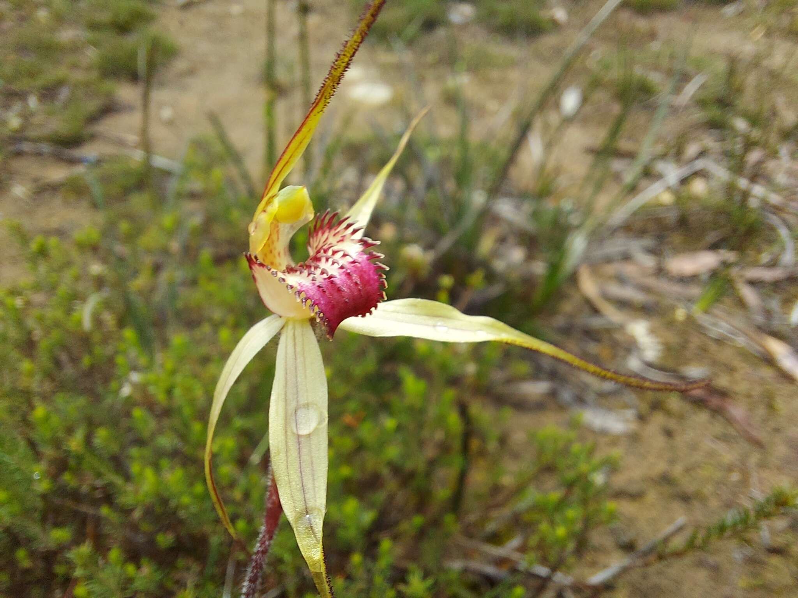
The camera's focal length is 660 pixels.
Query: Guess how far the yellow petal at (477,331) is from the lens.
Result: 76 millimetres
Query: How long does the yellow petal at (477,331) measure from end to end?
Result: 42 millimetres
